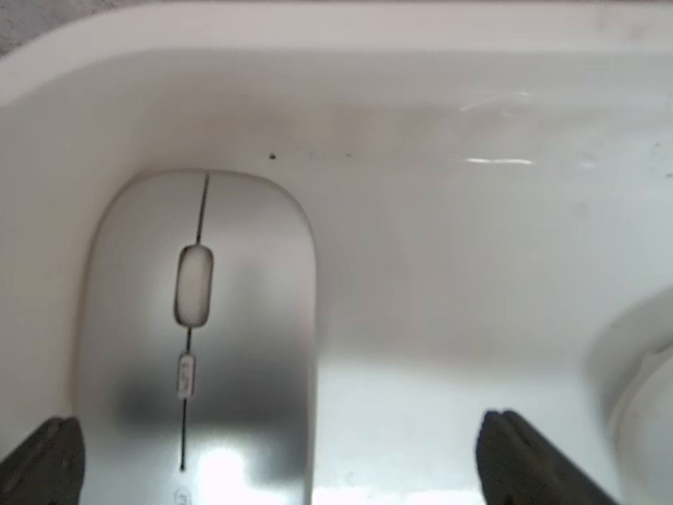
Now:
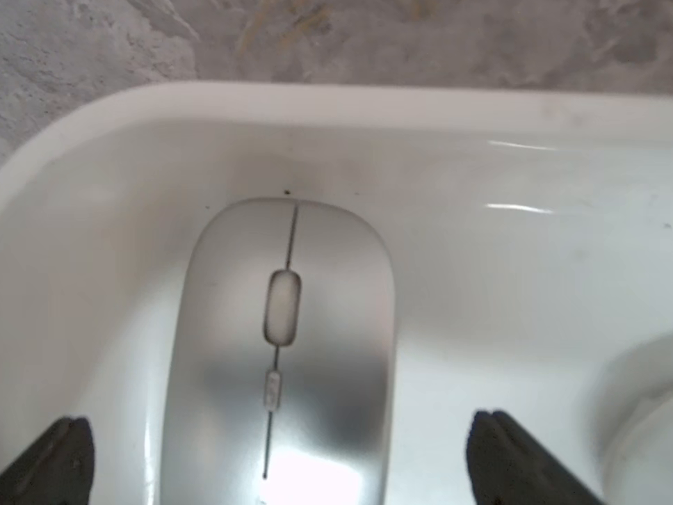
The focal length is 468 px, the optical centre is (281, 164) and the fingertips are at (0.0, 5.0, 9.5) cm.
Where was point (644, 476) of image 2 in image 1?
[657, 433]
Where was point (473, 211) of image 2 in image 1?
[457, 166]
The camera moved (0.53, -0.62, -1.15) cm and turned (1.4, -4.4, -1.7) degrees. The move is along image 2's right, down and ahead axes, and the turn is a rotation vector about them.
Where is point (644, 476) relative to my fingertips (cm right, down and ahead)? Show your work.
In image 1: (657, 433)
Lens distortion: small
Corrected for the turn = (657, 433) rotated by (-1.4, 4.4, 1.7) degrees = (718, 480)
Shift in x = 718 − 644 = 74 px
Pixels from centre = 718 − 281 = 437 px
Depth = (focal length × move right − pixels from centre × move ahead) ÷ shift = (468 × 0.53 − 437 × (-1.15)) ÷ 74 = (248.04 − (-502.55)) ÷ 74 = 750.59 ÷ 74 = 10.1 cm
Right of the camera ≈ 7.9 cm
Down from the camera ≈ 6.3 cm
Offset = (right, down, depth) − fingertips = (7.9, 6.3, 10.1) − (0.0, 5.0, 9.5) = (7.9, 1.3, 0.6) cm
Between the fingers? no
